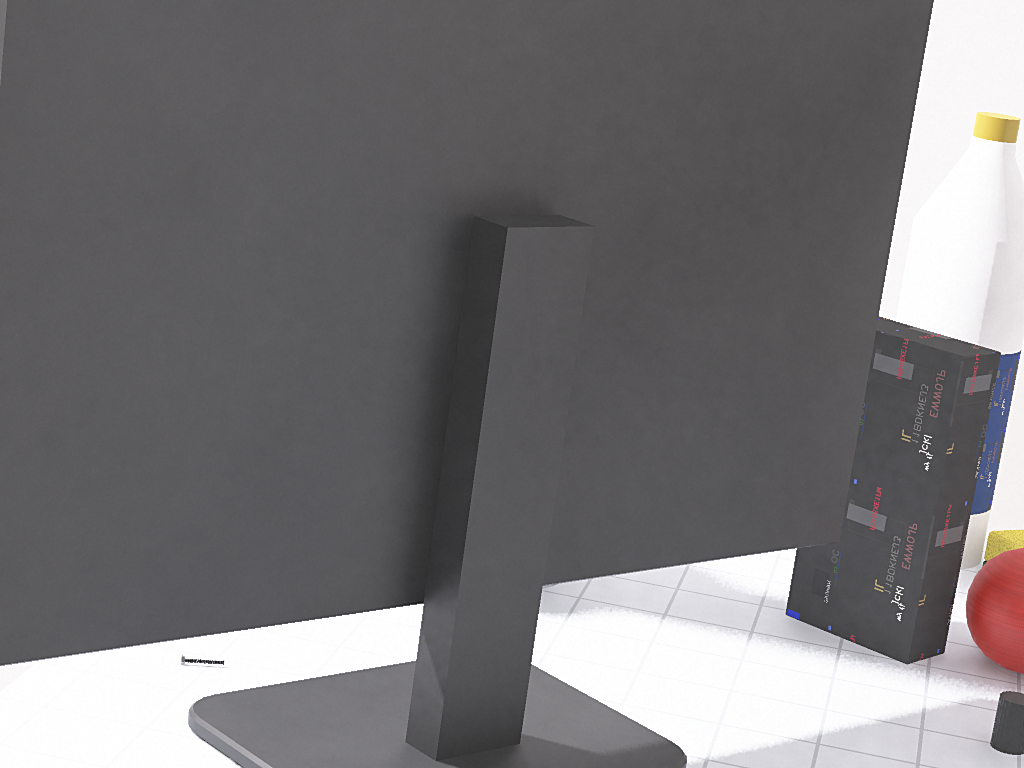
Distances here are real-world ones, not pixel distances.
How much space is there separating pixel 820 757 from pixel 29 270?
1.733ft

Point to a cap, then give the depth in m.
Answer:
[1009, 724], 1.296 m

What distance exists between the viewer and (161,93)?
0.99 meters

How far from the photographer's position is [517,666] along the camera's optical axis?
1.18 metres

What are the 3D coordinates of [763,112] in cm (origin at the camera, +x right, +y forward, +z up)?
(13.1, 122.3, 14.2)

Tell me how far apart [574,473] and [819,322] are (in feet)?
0.60

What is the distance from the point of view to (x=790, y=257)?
126.7cm

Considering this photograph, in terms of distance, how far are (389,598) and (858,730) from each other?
0.31 meters

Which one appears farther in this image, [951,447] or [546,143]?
[951,447]

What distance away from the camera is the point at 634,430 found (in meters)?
1.23

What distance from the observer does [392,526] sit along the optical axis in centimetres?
113.5

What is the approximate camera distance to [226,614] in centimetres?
108.3

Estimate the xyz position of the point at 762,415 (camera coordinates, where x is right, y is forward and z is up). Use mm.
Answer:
(138, 1288, -17)

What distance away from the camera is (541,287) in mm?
1119

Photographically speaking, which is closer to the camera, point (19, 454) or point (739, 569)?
point (19, 454)

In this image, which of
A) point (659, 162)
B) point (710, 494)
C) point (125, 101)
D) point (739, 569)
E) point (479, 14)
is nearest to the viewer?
point (125, 101)

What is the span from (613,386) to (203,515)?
249mm

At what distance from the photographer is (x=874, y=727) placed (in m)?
1.31
